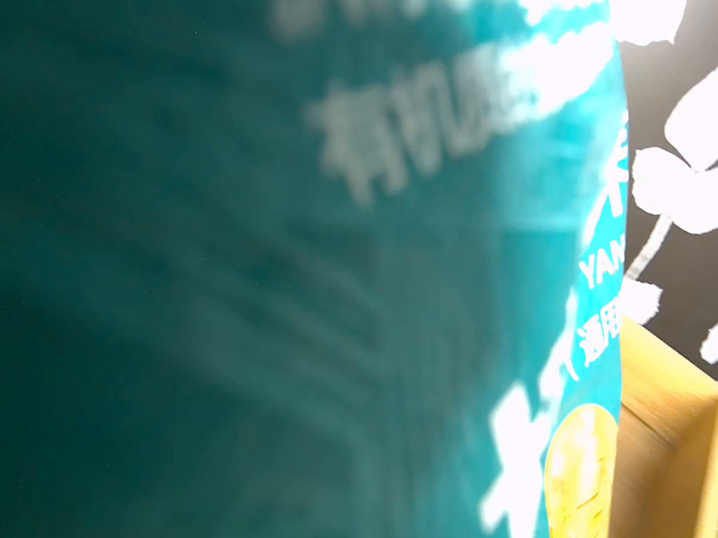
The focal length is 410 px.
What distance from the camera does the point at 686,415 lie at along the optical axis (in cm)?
34.4

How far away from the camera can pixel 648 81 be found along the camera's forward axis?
396 millimetres

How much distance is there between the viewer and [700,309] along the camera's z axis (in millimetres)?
467

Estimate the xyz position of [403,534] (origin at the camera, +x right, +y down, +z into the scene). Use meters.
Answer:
(0.006, 0.032, 0.049)

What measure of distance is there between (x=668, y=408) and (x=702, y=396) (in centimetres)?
3.4

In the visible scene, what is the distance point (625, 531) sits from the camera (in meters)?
0.265

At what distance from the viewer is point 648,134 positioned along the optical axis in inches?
16.29

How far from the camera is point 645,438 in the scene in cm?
35.6

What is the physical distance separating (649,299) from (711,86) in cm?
24.2

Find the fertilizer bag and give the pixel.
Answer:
[176,317]

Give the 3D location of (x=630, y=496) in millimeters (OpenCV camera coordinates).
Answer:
(231, 181, 294)

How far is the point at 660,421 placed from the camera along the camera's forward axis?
363mm

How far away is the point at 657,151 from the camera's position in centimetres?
41.6
